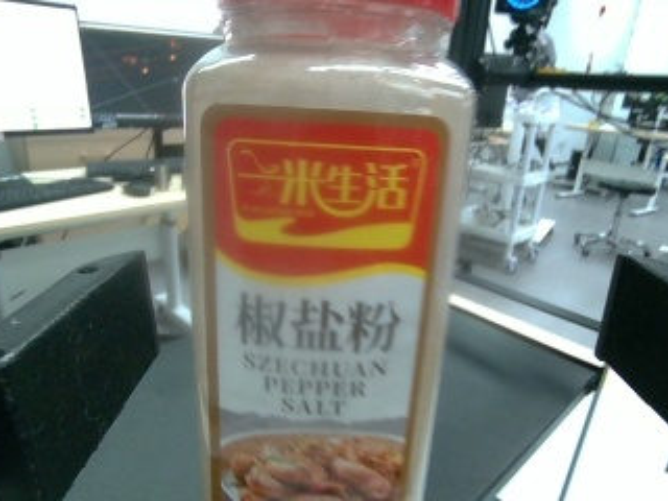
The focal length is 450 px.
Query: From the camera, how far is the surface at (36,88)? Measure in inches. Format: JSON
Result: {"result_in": 51}
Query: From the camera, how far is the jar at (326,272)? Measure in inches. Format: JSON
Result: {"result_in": 4}
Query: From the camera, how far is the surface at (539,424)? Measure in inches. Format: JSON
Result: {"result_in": 10}
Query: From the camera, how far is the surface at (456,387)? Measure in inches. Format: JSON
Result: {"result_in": 11}
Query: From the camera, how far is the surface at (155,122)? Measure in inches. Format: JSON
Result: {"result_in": 61}
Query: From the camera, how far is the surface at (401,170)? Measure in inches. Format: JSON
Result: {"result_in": 4}
